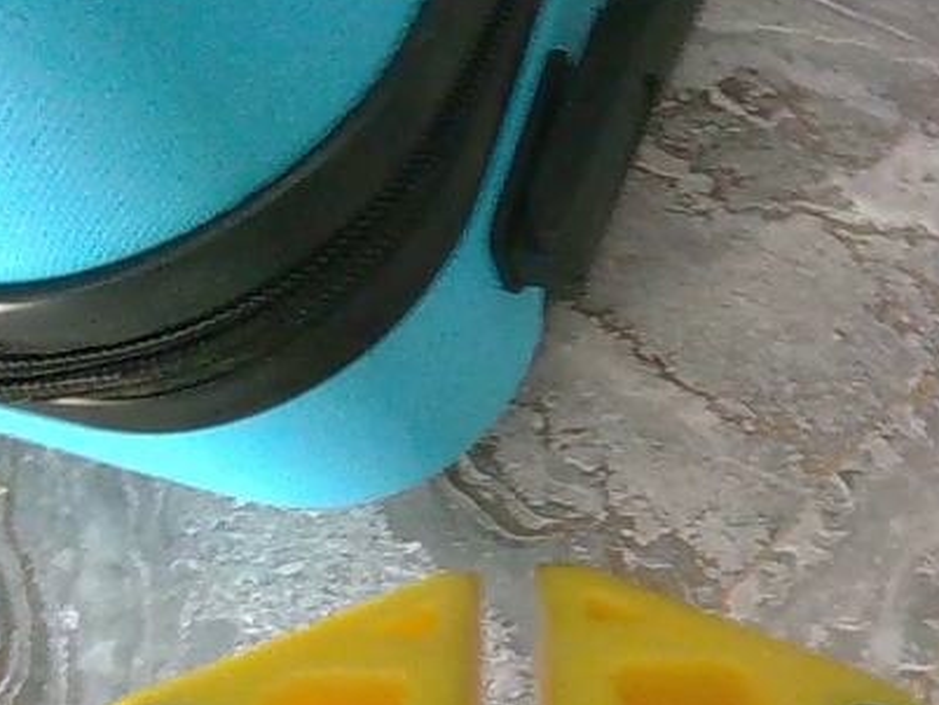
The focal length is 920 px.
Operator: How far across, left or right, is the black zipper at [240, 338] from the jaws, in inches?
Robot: The left/right displacement of the black zipper at [240, 338] relative to the tool tip is 1.3 in left.
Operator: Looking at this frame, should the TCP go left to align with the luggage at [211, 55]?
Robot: yes
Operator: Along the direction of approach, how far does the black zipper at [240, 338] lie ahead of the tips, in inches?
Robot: Moving straight along its axis, the tool tip reaches the level of the black zipper at [240, 338] after 1.3 in.
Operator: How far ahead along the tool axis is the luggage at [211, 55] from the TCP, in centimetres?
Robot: Looking down the gripper's axis, the fingertips are behind the luggage at [211, 55] by 2.6 cm.
